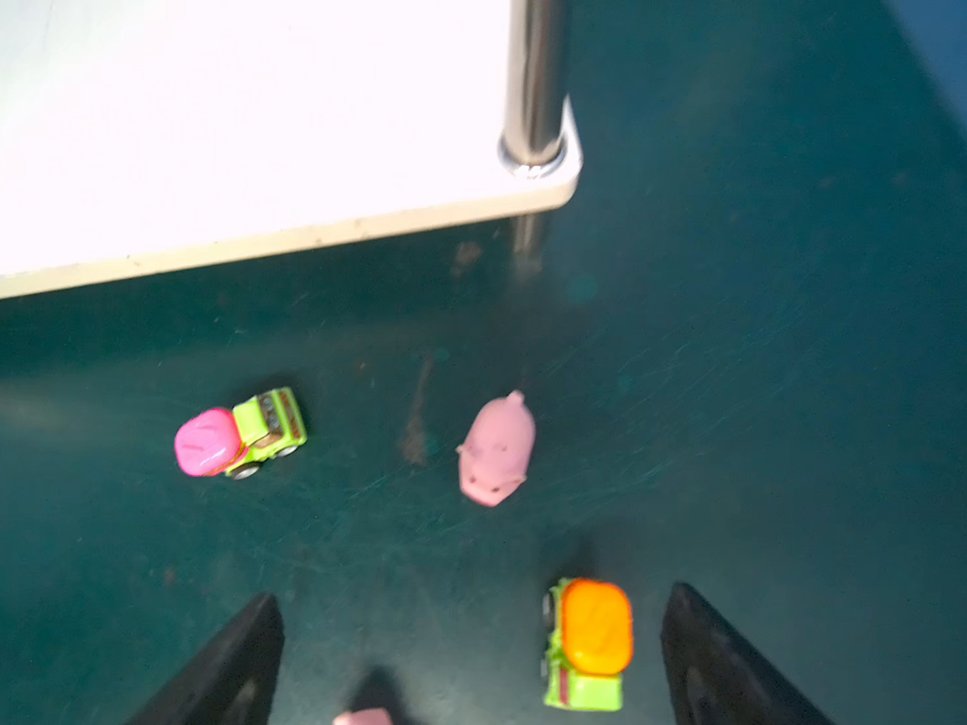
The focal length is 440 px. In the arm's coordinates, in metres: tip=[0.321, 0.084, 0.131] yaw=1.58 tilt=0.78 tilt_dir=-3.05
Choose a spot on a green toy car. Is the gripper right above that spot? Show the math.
Green toy car: pixel (586, 610)
Going straight down, the gripper lands at: (479, 554)
Gap right in the picture ~ 0.043 m
Gap up in the picture ~ -0.016 m
Picture right, in the arm's axes = (cos(yaw), sin(yaw)) = (cos(1.58), sin(1.58)) = (-0.009, 1.000)
Picture up, in the arm's axes = (-sin(yaw), cos(yaw)) = (-1.000, -0.009)
Move = gap right * picture right + gap up * picture up = 0.043 * (-0.009, 1.000) + (-0.016) * (-1.000, -0.009) = (0.016, 0.043) m
Target = tip + move = (0.321, 0.084) + (0.016, 0.043) = (0.337, 0.127) m
Distance to move = sqrt(0.016**2 + 0.043**2) = 0.046 m
Lined up (within 0.02 m)? 0.046 >= 0.02, so no
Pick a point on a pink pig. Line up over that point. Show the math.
Pink pig: pixel (495, 451)
Going straight down, the gripper lands at: (479, 554)
Gap right in the picture ~ 0.009 m
Gap up in the picture ~ 0.043 m
Picture right, in the arm's axes = (cos(yaw), sin(yaw)) = (cos(1.58), sin(1.58)) = (-0.009, 1.000)
Picture up, in the arm's axes = (-sin(yaw), cos(yaw)) = (-1.000, -0.009)
Move = gap right * picture right + gap up * picture up = 0.009 * (-0.009, 1.000) + 0.043 * (-1.000, -0.009) = (-0.043, 0.009) m
Target = tip + move = (0.321, 0.084) + (-0.043, 0.009) = (0.278, 0.093) m
Distance to move = sqrt((-0.043)**2 + 0.009**2) = 0.044 m
Lined up before moving (within 0.02 m)? 0.044 >= 0.02, so no
